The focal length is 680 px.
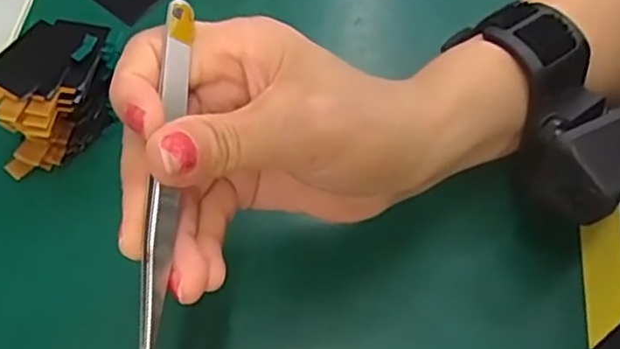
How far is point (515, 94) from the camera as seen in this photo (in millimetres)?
265

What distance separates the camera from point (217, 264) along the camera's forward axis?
0.212 m

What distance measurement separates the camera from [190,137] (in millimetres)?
198

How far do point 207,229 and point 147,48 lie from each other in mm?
61

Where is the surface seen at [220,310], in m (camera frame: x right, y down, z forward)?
(-0.037, 0.056, 0.279)

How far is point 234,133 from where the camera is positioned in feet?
0.677

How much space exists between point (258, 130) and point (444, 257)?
0.126 meters

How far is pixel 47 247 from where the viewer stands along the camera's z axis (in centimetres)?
30.3

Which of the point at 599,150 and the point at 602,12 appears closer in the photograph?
the point at 599,150

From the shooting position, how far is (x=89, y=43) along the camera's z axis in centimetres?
28.9

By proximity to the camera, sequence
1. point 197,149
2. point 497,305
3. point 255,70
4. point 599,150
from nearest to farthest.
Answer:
point 197,149, point 255,70, point 599,150, point 497,305

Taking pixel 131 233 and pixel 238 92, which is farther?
pixel 238 92

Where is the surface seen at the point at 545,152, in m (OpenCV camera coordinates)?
(0.090, -0.008, 0.269)

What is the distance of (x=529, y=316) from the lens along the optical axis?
0.285 metres

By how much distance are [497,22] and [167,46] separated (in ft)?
0.447

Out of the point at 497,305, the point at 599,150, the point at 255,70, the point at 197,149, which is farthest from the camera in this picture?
the point at 497,305

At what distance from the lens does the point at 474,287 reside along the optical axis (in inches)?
11.46

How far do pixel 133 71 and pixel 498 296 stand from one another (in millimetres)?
177

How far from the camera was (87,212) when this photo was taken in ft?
1.005

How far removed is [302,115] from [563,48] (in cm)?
12.5

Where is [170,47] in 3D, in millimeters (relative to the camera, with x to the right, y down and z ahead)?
(-44, -40, 214)

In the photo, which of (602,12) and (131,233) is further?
(602,12)

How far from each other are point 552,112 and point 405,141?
0.079m
